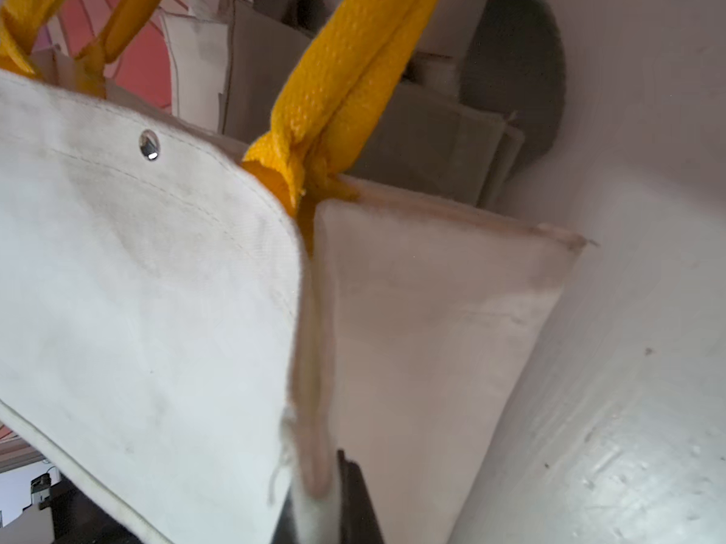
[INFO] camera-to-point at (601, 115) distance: 14 cm
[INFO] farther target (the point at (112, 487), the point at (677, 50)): the point at (112, 487)
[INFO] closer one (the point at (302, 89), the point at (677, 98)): the point at (302, 89)
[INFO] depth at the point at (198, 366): 14 cm
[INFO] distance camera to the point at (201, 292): 13 cm
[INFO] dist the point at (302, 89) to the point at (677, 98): 11 cm
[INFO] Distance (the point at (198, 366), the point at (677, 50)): 18 cm
